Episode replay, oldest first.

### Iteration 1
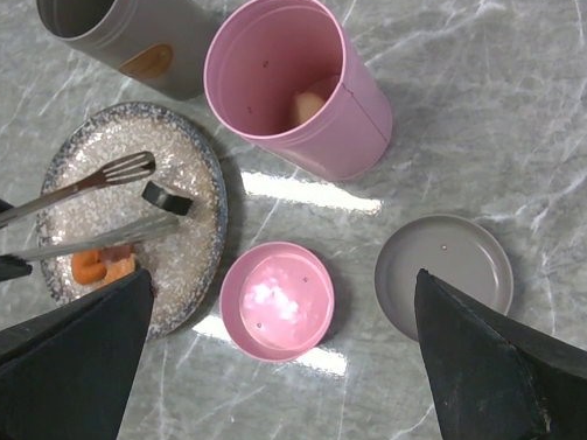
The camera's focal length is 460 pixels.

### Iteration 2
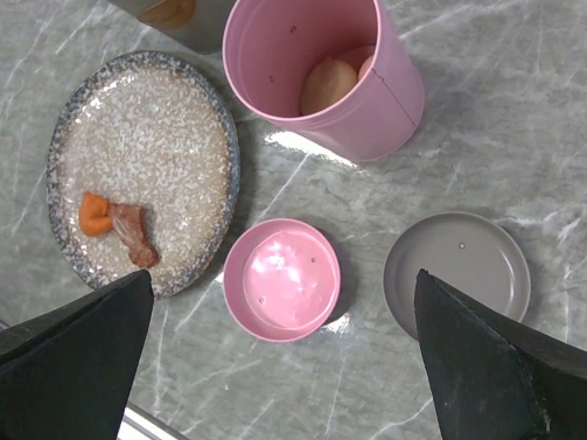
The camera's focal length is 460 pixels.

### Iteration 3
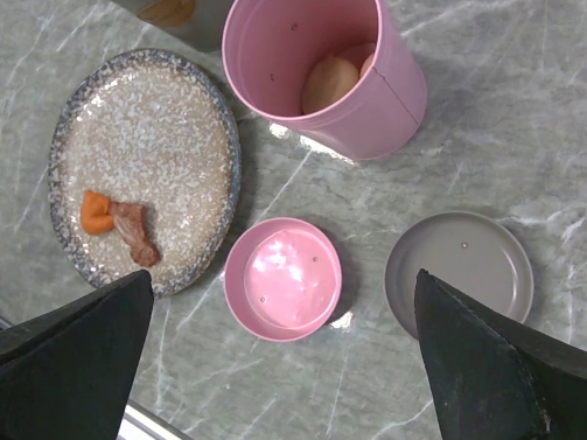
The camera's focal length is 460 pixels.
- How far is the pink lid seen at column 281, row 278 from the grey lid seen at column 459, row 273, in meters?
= 0.160
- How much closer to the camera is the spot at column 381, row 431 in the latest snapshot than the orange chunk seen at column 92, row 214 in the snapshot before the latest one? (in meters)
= 0.116
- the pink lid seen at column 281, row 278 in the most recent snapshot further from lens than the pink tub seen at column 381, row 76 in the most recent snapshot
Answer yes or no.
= Yes.
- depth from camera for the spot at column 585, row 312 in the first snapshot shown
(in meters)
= 0.360
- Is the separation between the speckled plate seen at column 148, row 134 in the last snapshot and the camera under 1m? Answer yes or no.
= Yes.
